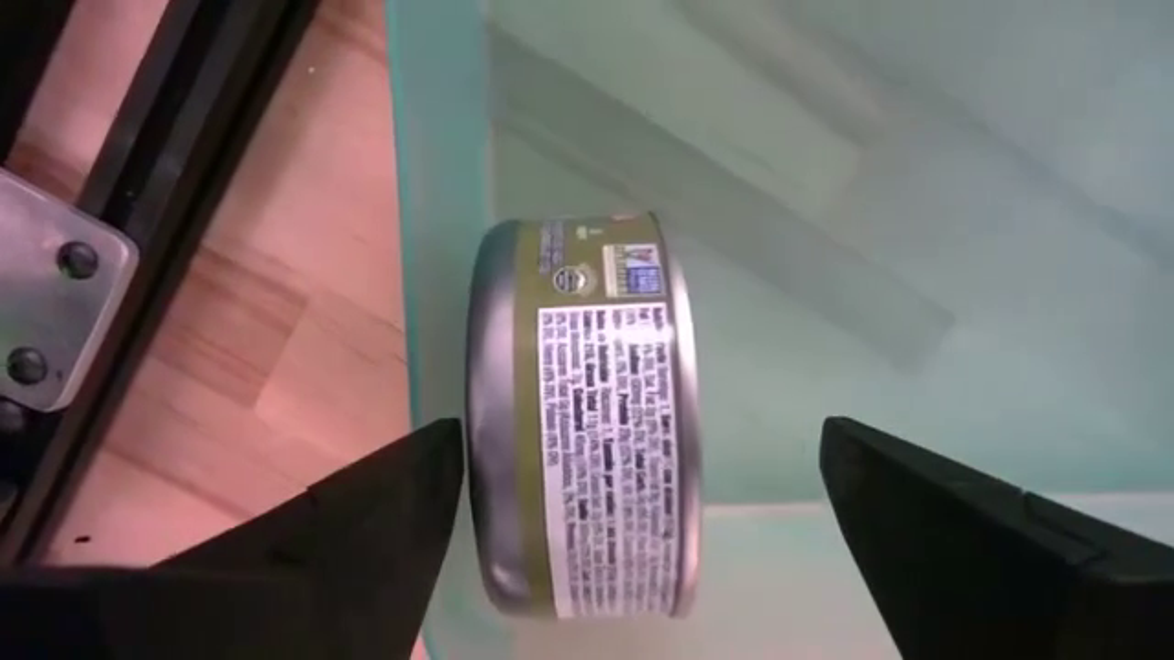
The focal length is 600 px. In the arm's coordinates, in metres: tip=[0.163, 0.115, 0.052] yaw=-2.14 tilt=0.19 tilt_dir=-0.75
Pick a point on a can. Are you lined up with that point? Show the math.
Can: at (586, 420)
Where the gripper would land: (647, 439)
Offset right in the picture ≈ -0.012 m
Offset up in the picture ≈ 0.009 m
Picture right, in the arm's axes = (cos(yaw), sin(yaw)) = (cos(-2.14), sin(-2.14)) = (-0.539, -0.842)
Picture up, in the arm's axes = (-sin(yaw), cos(yaw)) = (0.842, -0.539)
Move = offset right * picture right + offset up * picture up = -0.012 * (-0.539, -0.842) + 0.009 * (0.842, -0.539) = (0.014, 0.005) m
Goal = tip + move = (0.163, 0.115) + (0.014, 0.005) = (0.177, 0.120) m
Length of the move = sqrt(0.014^2 + 0.005^2) = 0.015 m
Lined up (within 0.02 m)? 0.015 < 0.02, so yes
